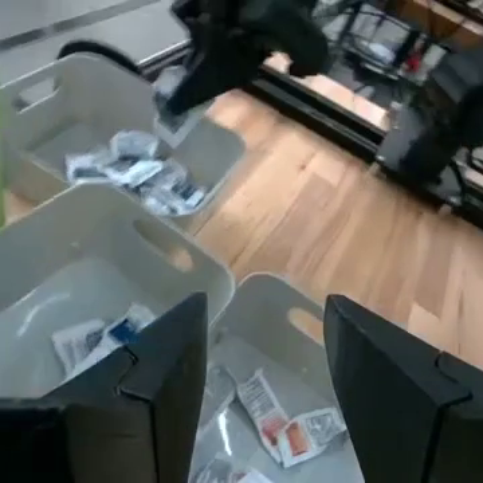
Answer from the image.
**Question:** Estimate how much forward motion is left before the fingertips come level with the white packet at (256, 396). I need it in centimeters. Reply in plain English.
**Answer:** Counting only the direction the gripper points, the white packet at (256, 396) is ahead of the jaw tips by 17.0 cm.

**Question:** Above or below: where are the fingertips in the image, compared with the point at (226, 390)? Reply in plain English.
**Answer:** The fingertips appear above the point at (226, 390) in the image.

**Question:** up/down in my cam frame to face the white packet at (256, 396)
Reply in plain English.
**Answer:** Pointing the TCP at the white packet at (256, 396) means moving it in the image down.

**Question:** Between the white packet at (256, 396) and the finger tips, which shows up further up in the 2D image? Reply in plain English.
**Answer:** The finger tips are further up in the 2D image.

